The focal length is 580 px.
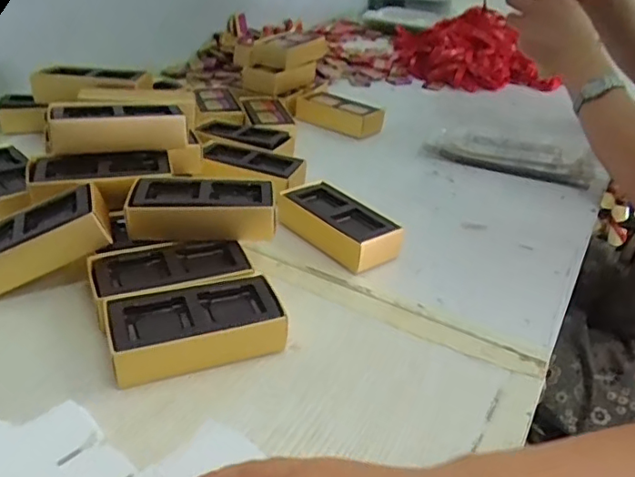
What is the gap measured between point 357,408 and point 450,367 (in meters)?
0.080

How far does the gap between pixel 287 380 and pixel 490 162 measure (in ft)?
1.480

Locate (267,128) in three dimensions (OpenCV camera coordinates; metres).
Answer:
(-0.061, -0.133, 0.696)

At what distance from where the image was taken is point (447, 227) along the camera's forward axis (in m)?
0.591

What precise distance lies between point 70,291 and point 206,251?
0.351ft

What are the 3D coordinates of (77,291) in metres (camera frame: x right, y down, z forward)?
(-0.183, 0.041, 0.440)

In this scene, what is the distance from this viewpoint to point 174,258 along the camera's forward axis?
44.6 cm

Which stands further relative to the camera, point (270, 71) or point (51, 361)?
point (270, 71)

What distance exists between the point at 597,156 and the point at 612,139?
0.065 m

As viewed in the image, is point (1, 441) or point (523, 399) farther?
point (523, 399)

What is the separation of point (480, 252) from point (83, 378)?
0.366m

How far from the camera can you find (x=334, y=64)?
111.1cm

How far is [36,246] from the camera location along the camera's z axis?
0.419 meters

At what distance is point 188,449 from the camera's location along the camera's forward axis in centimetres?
28.2

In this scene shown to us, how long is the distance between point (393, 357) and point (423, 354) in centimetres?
2.3

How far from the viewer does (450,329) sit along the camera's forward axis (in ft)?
1.445

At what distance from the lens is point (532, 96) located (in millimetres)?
1049

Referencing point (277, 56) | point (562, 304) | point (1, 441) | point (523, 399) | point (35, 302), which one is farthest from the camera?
point (277, 56)

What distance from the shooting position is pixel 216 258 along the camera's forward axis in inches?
17.76

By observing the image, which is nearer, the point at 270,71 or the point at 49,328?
the point at 49,328

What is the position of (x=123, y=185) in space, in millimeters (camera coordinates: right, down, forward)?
(-160, -44, 475)

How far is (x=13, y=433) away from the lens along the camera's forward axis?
0.282 metres

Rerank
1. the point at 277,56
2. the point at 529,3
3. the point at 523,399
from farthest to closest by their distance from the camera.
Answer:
the point at 277,56
the point at 529,3
the point at 523,399
